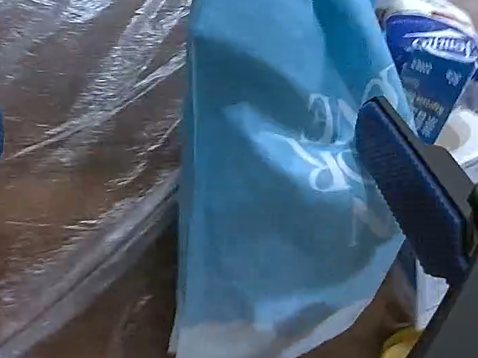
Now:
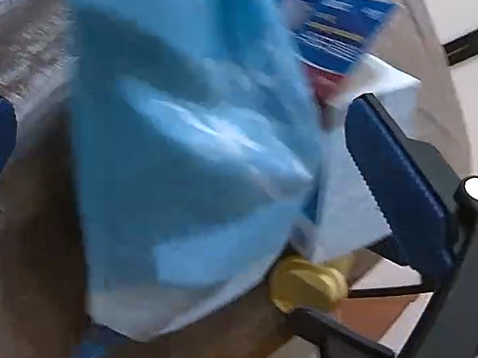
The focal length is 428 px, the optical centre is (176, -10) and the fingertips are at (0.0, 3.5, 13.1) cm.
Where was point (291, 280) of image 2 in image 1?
[403, 347]
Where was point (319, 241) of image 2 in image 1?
[422, 308]
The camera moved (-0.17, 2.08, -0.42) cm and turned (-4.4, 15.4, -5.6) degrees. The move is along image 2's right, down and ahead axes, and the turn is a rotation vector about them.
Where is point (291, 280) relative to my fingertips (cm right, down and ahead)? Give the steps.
In image 1: (403, 347)
Lens distortion: too large to triangulate
Depth by eye ≈ 14.6 cm
Right of the camera ≈ 4.9 cm
Down from the camera ≈ 12.3 cm
From the fingertips = (right, down, depth) - fingertips = (4.9, 12.3, 14.6) - (0.0, 3.5, 13.1) = (4.9, 8.8, 1.5) cm
Between the fingers? no
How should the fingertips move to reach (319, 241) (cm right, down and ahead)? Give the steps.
In image 1: (422, 308)
Lens distortion: too large to triangulate
Depth by eye ≈ 13.5 cm
Right of the camera ≈ 5.4 cm
Down from the camera ≈ 9.5 cm
From the fingertips = (right, down, depth) - fingertips = (5.4, 9.5, 13.5) - (0.0, 3.5, 13.1) = (5.4, 6.0, 0.4) cm
Between the fingers? no
